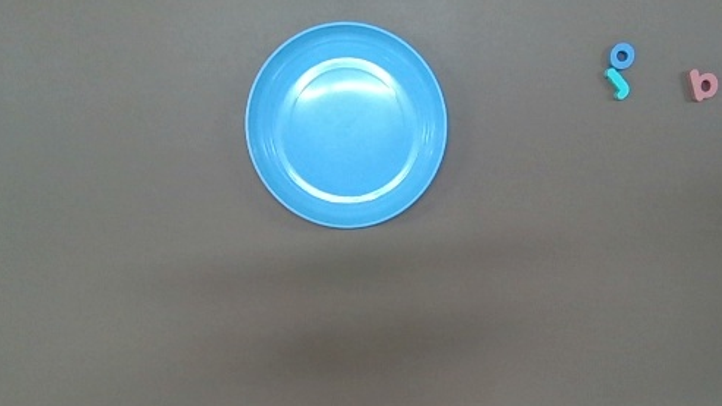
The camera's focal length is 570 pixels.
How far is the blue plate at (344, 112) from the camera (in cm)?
55.1
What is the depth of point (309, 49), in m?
0.55
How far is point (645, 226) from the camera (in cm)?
60.8
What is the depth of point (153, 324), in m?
0.62
